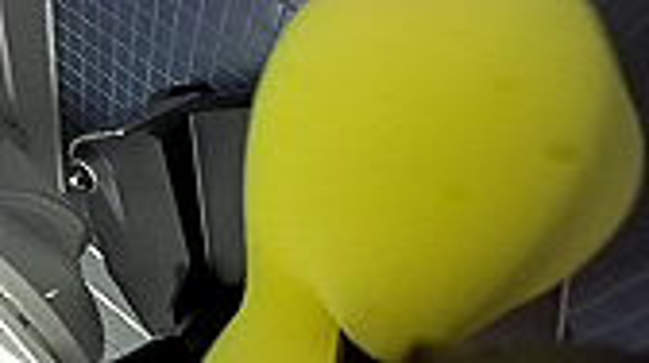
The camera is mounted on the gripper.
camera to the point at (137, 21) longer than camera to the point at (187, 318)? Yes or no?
Yes.
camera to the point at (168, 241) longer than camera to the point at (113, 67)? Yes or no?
No.
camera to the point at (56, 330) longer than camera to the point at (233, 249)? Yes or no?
Yes.
